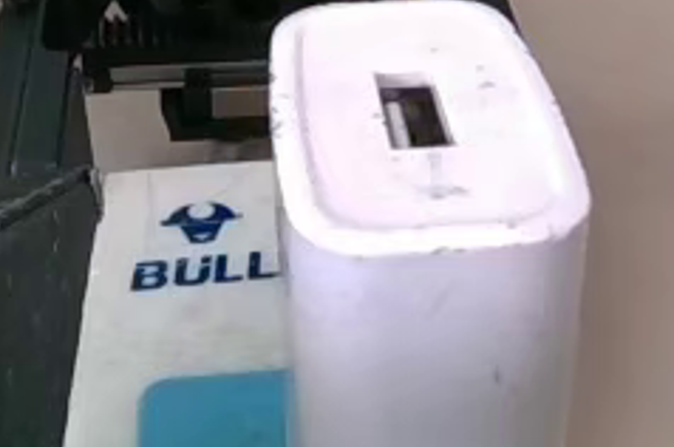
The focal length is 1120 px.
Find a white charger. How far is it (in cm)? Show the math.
Location: (434, 190)
Opposite edges: (293, 330), (576, 316)
Size in the image = sqrt((576 - 293)**2 + (330 - 316)**2) = 283 px
True size ~ 2.4 cm
Distance from the camera = focal length * true size / size in the image = 1120 * 2.4 / 283 = 9.5 cm
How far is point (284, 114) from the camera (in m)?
0.107
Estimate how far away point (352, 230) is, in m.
0.091
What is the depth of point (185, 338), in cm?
14.3
